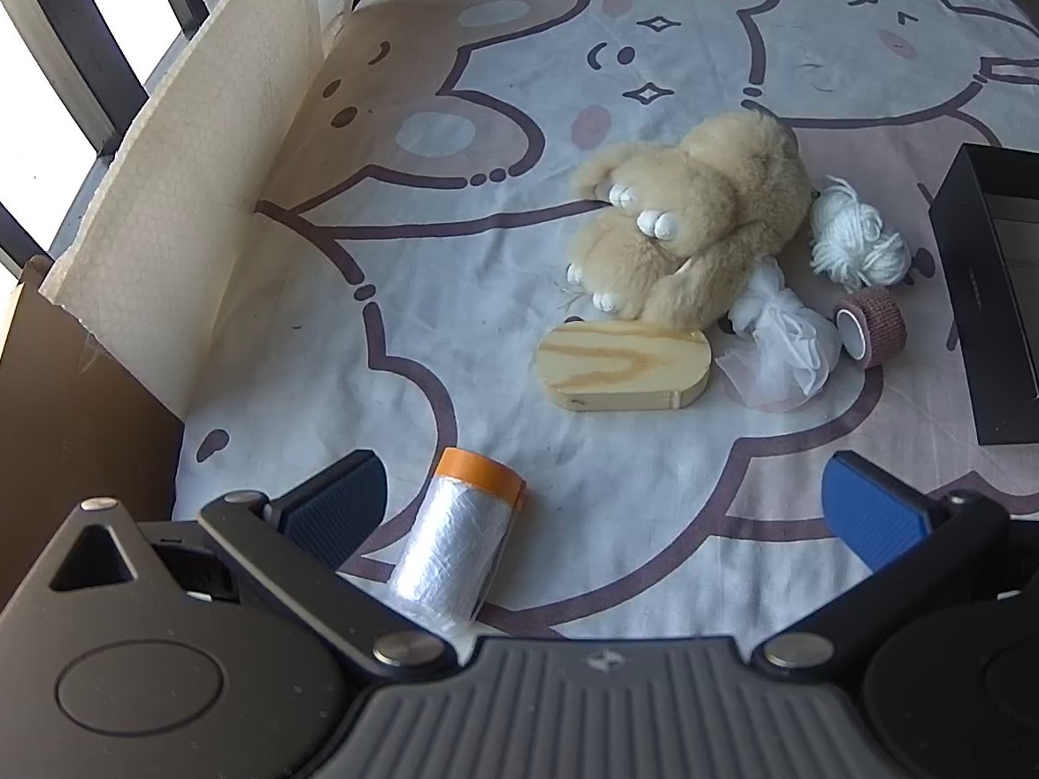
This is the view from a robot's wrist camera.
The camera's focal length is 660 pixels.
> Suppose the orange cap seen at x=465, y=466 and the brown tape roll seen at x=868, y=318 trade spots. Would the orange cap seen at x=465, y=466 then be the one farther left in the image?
no
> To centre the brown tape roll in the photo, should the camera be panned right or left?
right
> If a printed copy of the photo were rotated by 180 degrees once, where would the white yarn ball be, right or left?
left
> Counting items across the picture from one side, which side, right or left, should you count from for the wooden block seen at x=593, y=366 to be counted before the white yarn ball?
left
